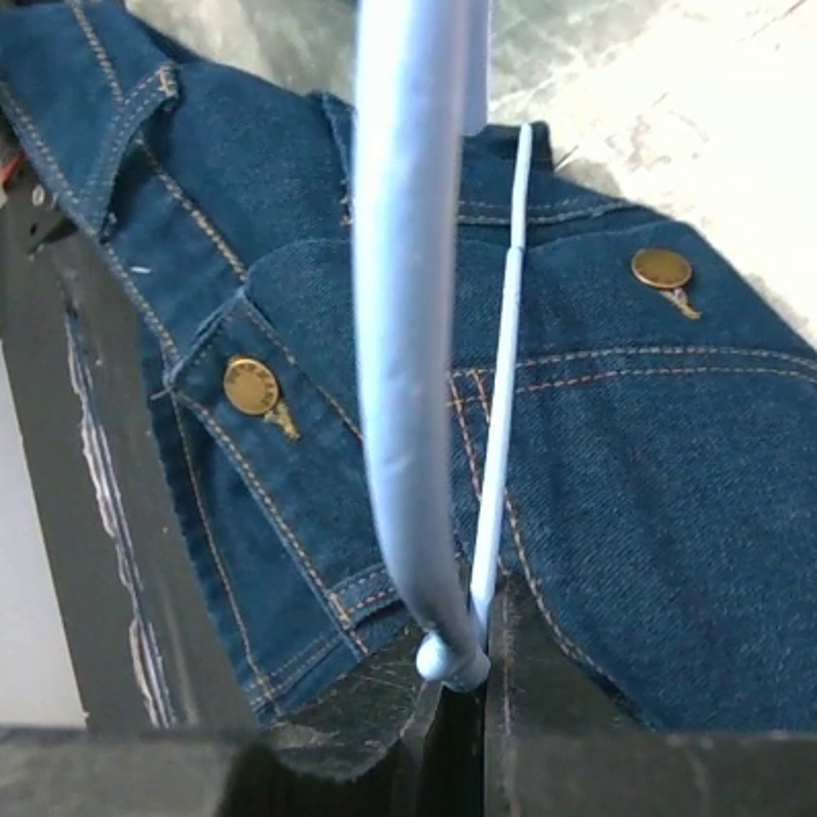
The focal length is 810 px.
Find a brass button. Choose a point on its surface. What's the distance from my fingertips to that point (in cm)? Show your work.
Where the fingertips would meet: at (481, 589), depth ≈ 14.9 cm
Brass button: at (251, 384), depth ≈ 23.1 cm
Forward = object depth - fingertip depth = 23.1 - 14.9 = 8.2 cm
Right of the fingertips ≈ -6.9 cm
Down from the fingertips ≈ -4.8 cm
Distance = √(forward² + right² + down²) = √(8.2² + (-6.9)² + (-4.8)²) = 11.7 cm
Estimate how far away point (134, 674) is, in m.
0.37
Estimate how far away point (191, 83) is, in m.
0.24
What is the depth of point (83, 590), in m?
0.40
